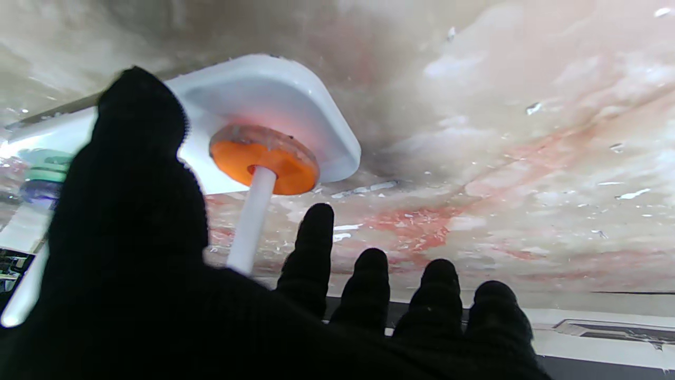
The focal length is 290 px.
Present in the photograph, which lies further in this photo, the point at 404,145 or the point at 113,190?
the point at 404,145

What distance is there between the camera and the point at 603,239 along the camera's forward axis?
225mm

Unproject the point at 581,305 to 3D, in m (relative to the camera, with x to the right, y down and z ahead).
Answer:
(0.354, 0.176, 0.416)

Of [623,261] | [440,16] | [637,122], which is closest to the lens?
[440,16]

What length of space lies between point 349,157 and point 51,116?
15.4cm

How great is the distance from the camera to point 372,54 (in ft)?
0.328

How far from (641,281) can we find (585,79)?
0.367 metres

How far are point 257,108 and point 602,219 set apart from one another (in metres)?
0.234

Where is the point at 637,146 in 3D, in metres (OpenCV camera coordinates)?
(0.134, -0.017, 0.127)

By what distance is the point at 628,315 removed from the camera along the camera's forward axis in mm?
401

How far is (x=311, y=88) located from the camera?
4.02 inches

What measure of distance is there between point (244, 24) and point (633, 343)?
1.917 ft

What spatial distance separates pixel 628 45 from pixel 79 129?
223 mm

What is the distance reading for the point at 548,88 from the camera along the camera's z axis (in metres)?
0.105

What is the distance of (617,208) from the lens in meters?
0.178

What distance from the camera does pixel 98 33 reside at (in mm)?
101

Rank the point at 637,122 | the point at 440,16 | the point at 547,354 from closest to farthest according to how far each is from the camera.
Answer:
the point at 440,16 → the point at 637,122 → the point at 547,354

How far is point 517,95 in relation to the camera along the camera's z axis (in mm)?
109

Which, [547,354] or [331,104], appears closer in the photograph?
[331,104]

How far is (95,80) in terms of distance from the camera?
12.2 cm

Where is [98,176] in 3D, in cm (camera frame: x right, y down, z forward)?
(-5.4, -0.2, 6.4)

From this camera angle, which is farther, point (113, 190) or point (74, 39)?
point (74, 39)

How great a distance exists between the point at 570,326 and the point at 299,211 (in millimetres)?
466
